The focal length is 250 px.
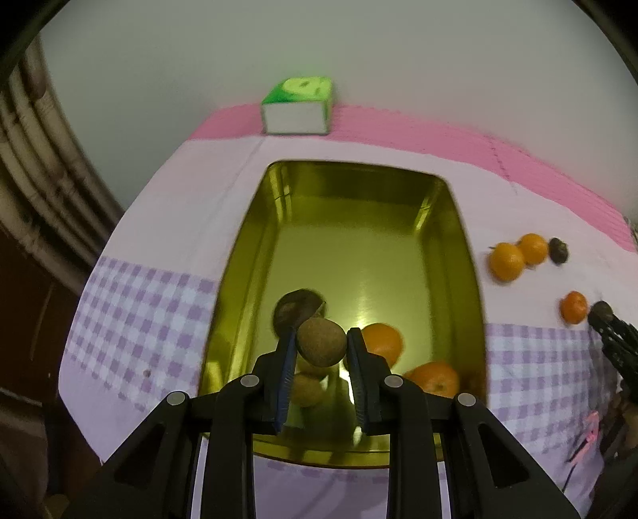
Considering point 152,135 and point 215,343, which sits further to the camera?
point 152,135

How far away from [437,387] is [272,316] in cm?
12.2

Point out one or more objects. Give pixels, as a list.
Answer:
- gold tin (472, 255)

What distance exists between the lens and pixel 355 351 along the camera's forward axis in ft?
0.32

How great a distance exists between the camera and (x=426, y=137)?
12.98 inches

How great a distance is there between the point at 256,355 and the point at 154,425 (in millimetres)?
126

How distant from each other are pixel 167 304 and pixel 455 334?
25.1cm

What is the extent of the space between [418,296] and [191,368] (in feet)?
0.65

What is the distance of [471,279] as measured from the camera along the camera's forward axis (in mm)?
153

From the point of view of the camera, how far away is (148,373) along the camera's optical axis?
16.2 cm

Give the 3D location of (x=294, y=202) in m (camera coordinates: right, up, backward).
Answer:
(-0.027, 0.071, -0.249)

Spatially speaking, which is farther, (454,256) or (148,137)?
(148,137)

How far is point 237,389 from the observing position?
7.2cm

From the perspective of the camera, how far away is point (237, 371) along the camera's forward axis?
16.5 cm

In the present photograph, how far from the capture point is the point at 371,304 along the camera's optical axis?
194 mm

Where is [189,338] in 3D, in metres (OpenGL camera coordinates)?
(-0.109, -0.056, -0.179)

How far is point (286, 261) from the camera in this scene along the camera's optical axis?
0.21 metres

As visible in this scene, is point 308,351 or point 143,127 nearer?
point 308,351
